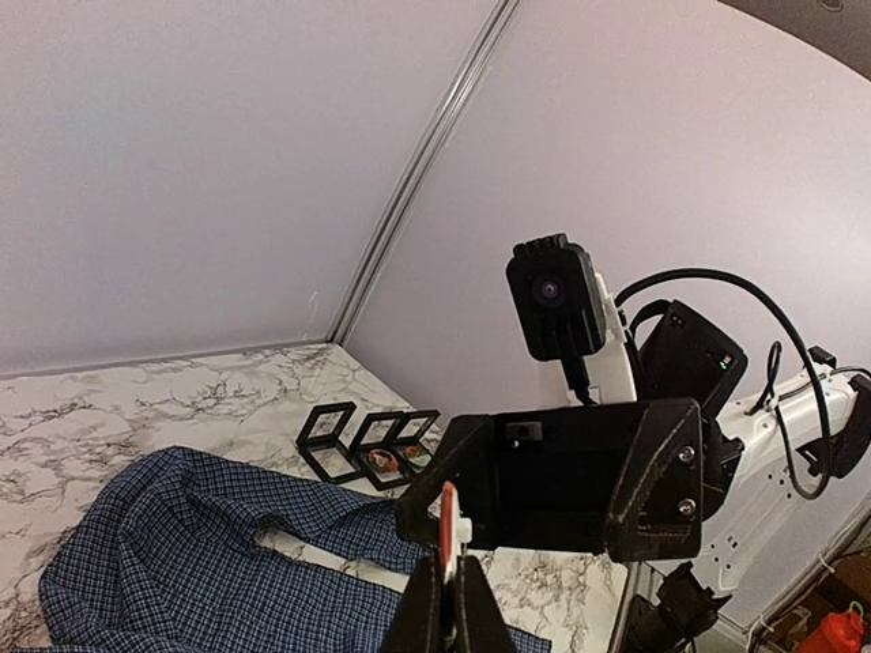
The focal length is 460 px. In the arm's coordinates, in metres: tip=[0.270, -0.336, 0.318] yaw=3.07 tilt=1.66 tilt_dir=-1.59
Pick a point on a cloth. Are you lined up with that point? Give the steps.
Cloth: pixel (161, 572)
Spot straight below the gripper: (448, 574)
Error right in the image ~ -0.122 m
Error up in the image ~ 0.158 m
Image right, in the arm's axes = (cos(yaw), sin(yaw)) = (cos(3.07), sin(3.07)) = (-0.997, 0.072)
Image up, in the arm's axes = (-sin(yaw), cos(yaw)) = (-0.072, -0.997)
Move = error right * image right + error up * image up = -0.122 * (-0.997, 0.072) + 0.158 * (-0.072, -0.997) = (0.110, -0.166) m
New position = tip + move = (0.270, -0.336) + (0.110, -0.166) = (0.380, -0.502) m
Distance to move = sqrt(0.110**2 + (-0.166)**2) = 0.199 m
Lined up (within 0.02 m)? 0.199 >= 0.02, so no
